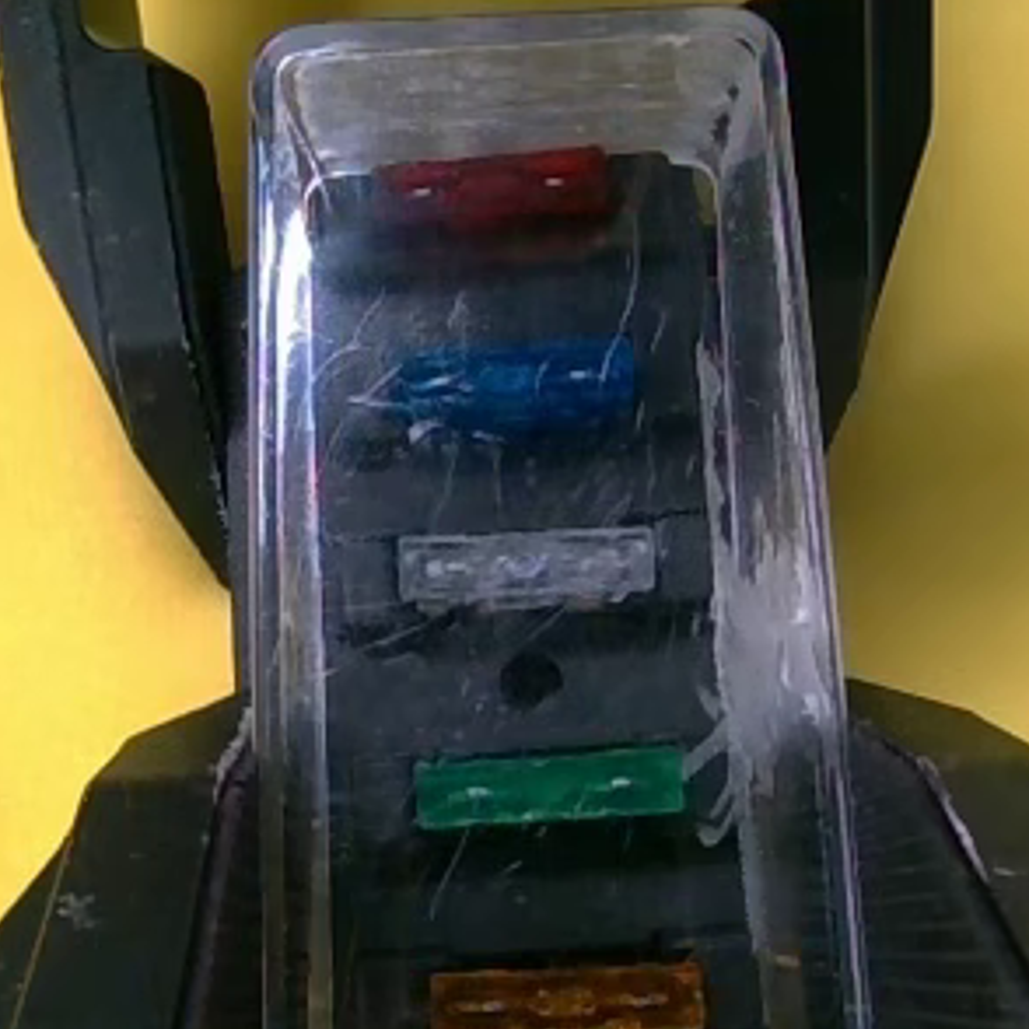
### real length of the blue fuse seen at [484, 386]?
roughly 1.7 centimeters

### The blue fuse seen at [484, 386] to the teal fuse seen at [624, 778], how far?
roughly 2.9 centimeters

